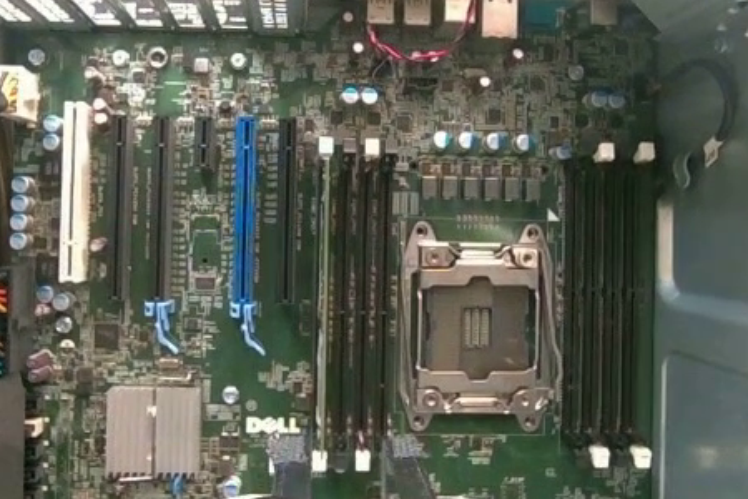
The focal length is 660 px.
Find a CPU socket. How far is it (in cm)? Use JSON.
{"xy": [479, 351], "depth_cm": 32.4}
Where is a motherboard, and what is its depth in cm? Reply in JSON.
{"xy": [313, 248], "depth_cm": 32.5}
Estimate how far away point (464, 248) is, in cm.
32.3
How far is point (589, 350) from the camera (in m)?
0.325
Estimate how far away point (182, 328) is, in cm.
32.2
